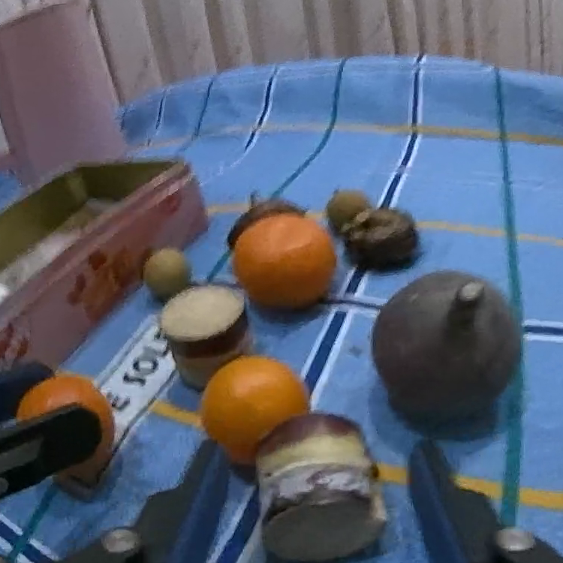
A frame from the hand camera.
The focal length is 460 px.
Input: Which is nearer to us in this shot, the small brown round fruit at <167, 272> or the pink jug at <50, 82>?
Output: Closer: the small brown round fruit
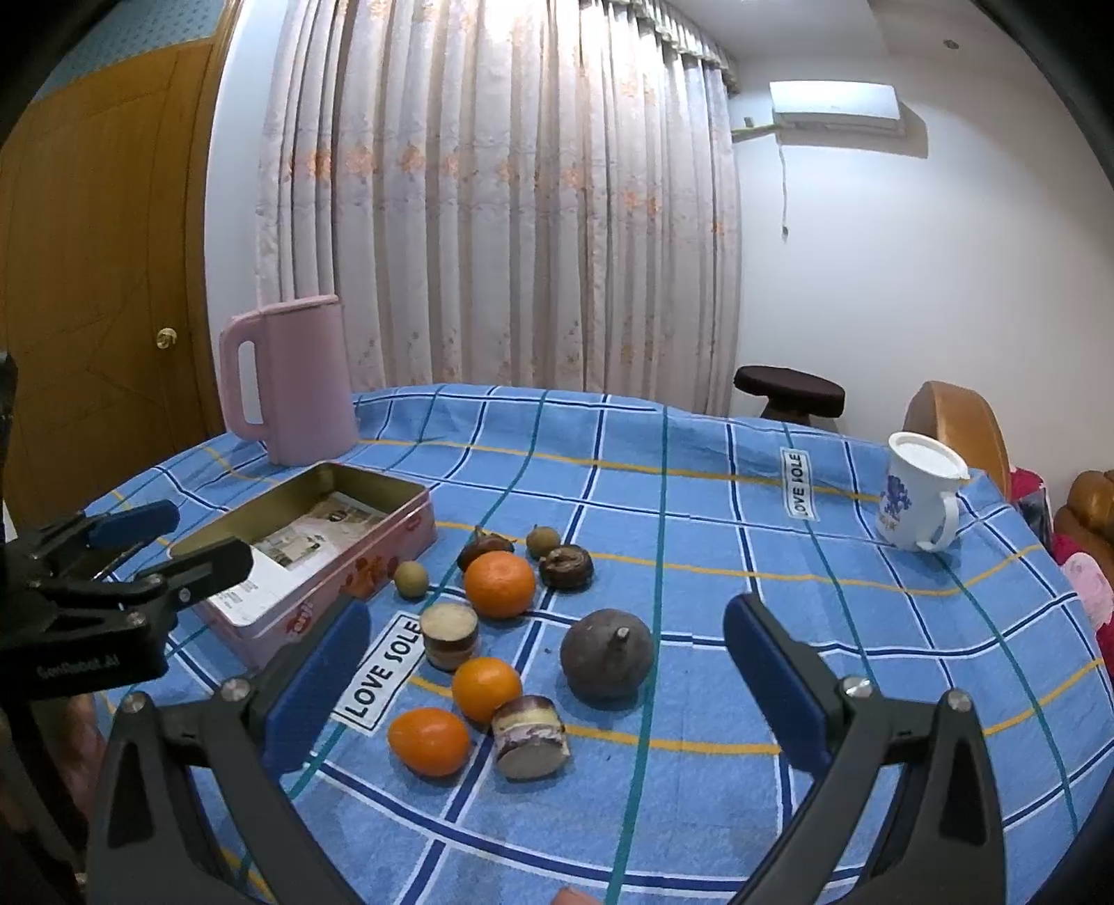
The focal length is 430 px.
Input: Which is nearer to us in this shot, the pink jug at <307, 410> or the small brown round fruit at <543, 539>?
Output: Closer: the small brown round fruit
